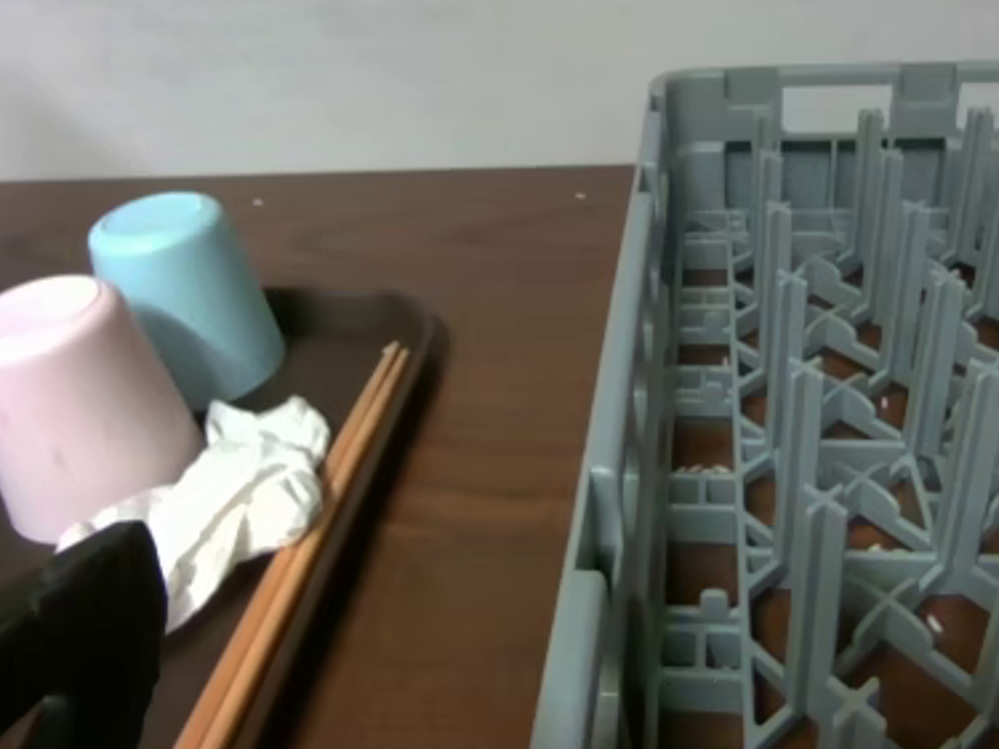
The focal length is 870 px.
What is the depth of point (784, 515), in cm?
29.2
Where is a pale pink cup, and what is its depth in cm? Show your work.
Pixel: (83, 425)
Edge pixels: (13, 288), (116, 499)
Size in the image = √((116 - 13)² + (499 - 288)²) = 235 px
Actual size ≈ 8.8 cm
Distance = focal length × actual size / size in the image = 870 × 8.8 / 235 = 32.6 cm
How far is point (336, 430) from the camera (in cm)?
37.7
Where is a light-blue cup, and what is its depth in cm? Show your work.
Pixel: (169, 254)
Edge pixels: (138, 200), (236, 396)
Size in the image = √((236 - 138)² + (396 - 200)²) = 219 px
Actual size ≈ 9.8 cm
Distance = focal length × actual size / size in the image = 870 × 9.8 / 219 = 38.9 cm
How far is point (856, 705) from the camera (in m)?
0.227
